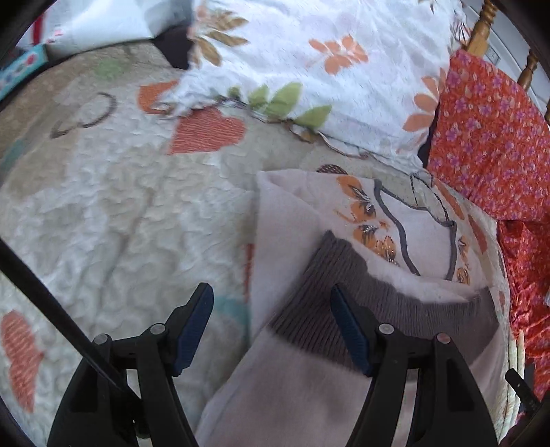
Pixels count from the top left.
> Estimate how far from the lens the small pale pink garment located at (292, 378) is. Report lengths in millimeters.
The depth is 93 millimeters.
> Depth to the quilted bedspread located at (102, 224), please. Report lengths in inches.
5.2 inches from the camera.
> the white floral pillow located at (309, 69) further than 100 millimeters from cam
yep
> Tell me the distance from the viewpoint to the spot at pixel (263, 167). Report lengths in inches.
Roughly 8.3 inches.
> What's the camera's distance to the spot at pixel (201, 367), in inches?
Approximately 4.4 inches.
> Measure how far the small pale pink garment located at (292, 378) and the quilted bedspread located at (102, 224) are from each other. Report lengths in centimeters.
17.4 centimeters
